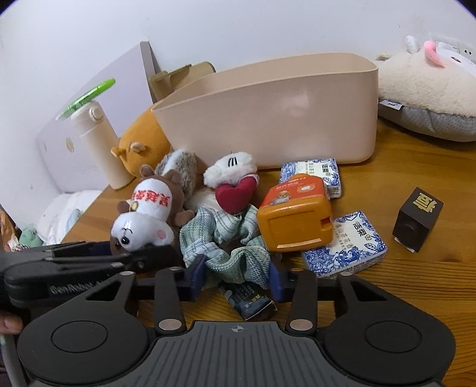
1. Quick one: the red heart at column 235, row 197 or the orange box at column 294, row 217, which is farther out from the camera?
The red heart
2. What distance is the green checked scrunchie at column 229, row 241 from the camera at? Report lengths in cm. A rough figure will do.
Approximately 17 cm
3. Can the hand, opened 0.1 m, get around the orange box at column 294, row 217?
Yes
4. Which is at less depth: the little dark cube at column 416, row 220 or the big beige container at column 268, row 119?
The little dark cube
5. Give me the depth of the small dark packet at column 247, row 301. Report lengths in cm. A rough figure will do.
Approximately 14 cm
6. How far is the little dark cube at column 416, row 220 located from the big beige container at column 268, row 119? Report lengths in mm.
Approximately 171 mm
